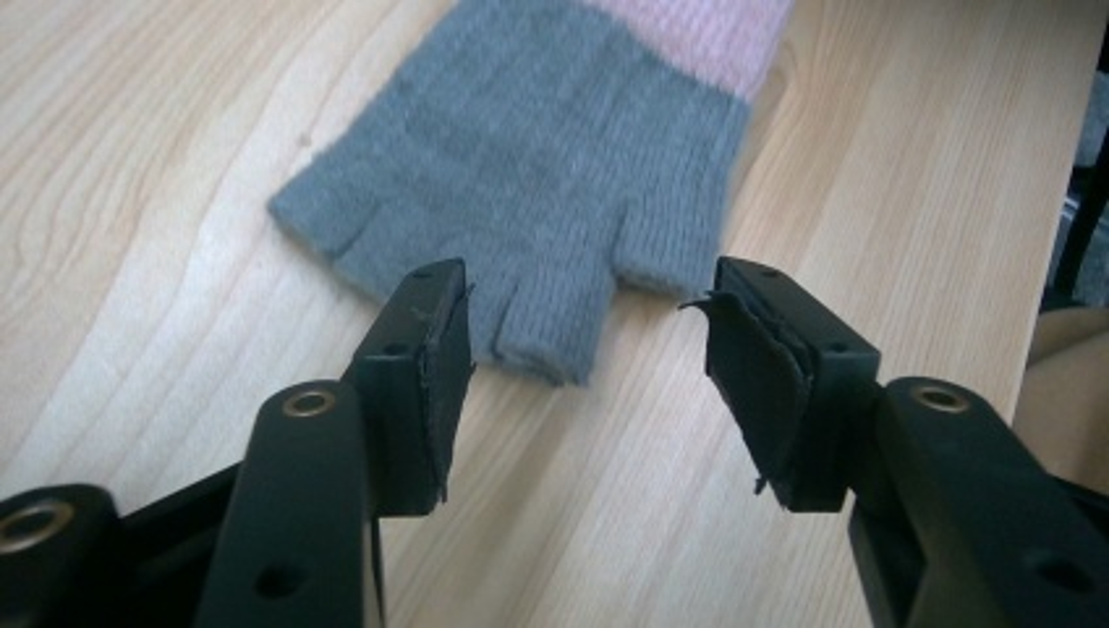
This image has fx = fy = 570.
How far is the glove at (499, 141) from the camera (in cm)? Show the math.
Real size ≈ 11.3 cm
Opposite edges: (370, 103), (726, 208)
Size in the image = √((726 - 370)² + (208 - 103)²) = 371 px
Depth = focal length · real size / size in the image = 570 · 11.3 / 371 = 17.4 cm
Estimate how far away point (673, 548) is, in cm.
15.2
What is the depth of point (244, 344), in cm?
15.0
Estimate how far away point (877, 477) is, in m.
0.074
